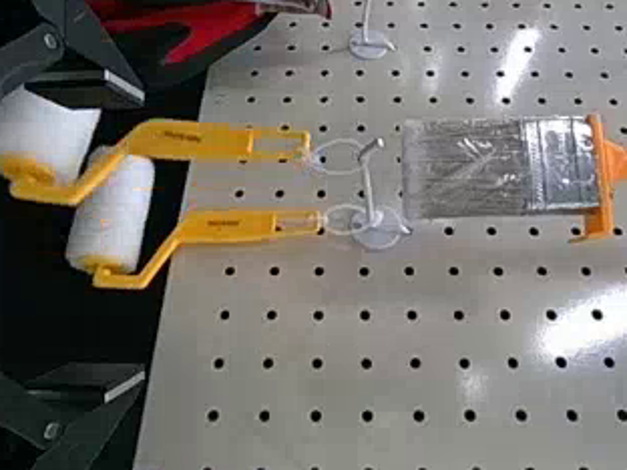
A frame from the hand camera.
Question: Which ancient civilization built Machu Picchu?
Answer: Machu Picchu was built by the Inca.

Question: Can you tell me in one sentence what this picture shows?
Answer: Painting tools, some with yellow handles, hang in front of a light-coloured board full of holes, with dark gripper jaws at the left edge.

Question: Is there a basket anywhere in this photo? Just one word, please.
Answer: No

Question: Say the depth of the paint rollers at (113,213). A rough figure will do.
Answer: 278 mm

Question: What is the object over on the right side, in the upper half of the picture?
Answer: It's a wide paintbrush wrapped in clear plastic.

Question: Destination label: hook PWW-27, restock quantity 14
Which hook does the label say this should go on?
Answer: It should go on hook PWW-27.

